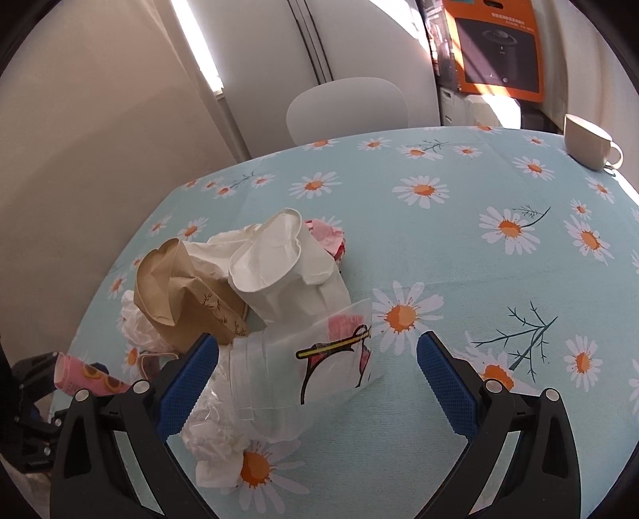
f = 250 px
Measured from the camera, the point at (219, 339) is 5.9 inches away.
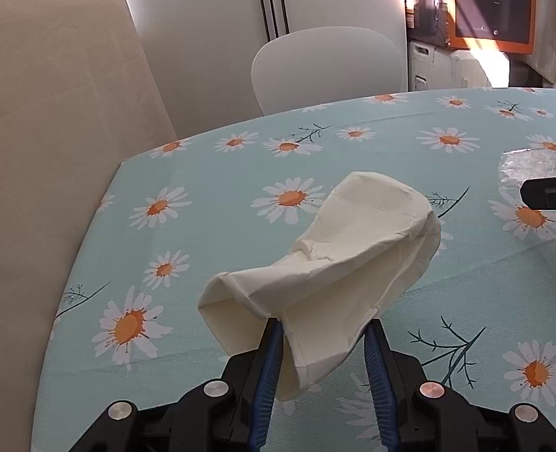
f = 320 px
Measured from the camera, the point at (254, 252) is 8.9 inches away.
